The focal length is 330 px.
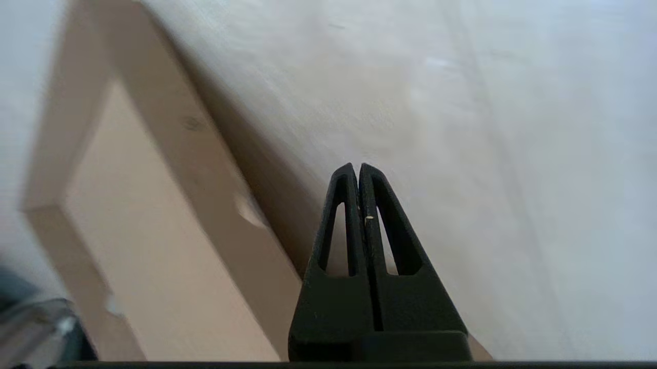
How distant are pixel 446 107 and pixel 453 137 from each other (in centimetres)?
2.2

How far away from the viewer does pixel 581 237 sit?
0.779 ft

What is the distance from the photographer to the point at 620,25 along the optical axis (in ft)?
0.531

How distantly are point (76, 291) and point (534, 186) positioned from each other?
52.4 cm

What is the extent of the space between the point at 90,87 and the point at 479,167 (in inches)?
12.16

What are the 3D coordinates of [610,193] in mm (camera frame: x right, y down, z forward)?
(182, 5, 213)

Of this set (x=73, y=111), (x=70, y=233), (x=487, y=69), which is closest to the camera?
(x=487, y=69)

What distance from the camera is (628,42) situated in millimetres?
165

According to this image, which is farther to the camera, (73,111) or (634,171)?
(73,111)

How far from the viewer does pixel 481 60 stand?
18.8 cm

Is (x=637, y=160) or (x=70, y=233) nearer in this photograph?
(x=637, y=160)

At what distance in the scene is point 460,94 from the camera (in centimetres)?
20.4

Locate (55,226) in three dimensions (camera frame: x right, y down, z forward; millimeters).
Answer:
(-357, 53, 428)

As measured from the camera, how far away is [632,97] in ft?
0.585

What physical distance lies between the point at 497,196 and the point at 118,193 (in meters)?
0.354

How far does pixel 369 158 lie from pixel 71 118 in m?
0.264

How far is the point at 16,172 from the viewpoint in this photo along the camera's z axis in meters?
0.433

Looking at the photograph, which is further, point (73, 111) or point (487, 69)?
point (73, 111)

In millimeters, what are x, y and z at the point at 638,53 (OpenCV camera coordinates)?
(157, -67, 167)

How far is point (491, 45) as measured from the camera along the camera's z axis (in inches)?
7.19

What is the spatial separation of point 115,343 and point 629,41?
1.825 feet

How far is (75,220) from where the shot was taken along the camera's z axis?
16.97 inches

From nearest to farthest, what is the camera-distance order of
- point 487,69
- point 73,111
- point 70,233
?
point 487,69, point 73,111, point 70,233
